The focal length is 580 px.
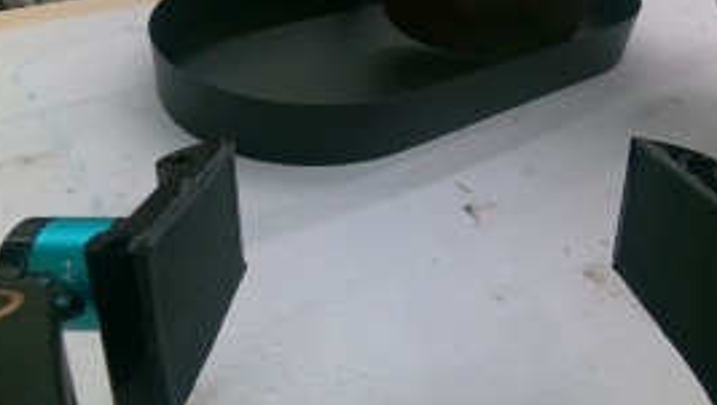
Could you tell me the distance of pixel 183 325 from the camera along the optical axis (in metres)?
0.083

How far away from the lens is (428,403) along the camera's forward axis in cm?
16.7

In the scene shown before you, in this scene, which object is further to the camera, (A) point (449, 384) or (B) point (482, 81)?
(B) point (482, 81)

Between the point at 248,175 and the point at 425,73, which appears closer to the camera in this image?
the point at 248,175

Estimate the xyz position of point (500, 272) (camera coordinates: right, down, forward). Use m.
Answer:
(0.050, 0.025, 0.206)

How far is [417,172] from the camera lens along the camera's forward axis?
0.246m

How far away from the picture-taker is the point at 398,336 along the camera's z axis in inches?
7.23

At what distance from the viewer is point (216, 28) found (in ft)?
1.060

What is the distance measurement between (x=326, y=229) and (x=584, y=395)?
0.334 ft

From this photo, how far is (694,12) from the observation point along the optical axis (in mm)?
411

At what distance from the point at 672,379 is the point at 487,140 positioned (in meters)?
0.128

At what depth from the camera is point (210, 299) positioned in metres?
0.094

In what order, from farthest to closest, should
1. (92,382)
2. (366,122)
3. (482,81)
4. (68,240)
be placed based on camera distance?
1. (482,81)
2. (366,122)
3. (92,382)
4. (68,240)

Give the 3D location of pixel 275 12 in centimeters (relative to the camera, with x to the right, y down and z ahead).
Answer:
(-4.9, -11.4, 34.4)

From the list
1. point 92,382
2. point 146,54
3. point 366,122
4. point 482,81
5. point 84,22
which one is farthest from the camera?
point 84,22

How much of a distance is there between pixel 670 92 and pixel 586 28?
0.245 feet

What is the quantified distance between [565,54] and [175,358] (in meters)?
0.265

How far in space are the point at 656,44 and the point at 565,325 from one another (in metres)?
0.255

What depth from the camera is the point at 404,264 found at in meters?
0.206

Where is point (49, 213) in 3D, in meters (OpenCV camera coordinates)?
(-0.112, 0.004, 0.215)

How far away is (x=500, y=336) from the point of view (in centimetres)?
18.6

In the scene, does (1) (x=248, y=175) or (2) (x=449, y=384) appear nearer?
(2) (x=449, y=384)

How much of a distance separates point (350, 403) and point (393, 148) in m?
0.118
